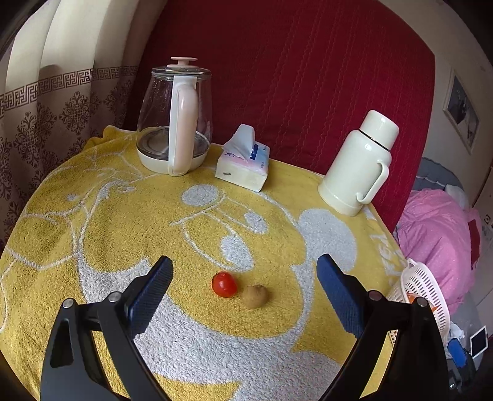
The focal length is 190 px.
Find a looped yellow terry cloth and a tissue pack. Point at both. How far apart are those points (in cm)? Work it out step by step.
Looped yellow terry cloth: at (96, 224), depth ≈ 18.9 cm
Tissue pack: at (247, 173), depth ≈ 34.0 cm
Gap across the image ≈ 21.2 cm
Depth gap = 34.0 - 18.9 = 15.1 cm
Straight-line distance = sqrt(gap across the image^2 + depth gap^2) = sqrt(21.2^2 + 15.1^2) = 26.0 cm
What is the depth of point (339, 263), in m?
0.276
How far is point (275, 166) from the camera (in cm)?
45.3
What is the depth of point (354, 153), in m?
0.342
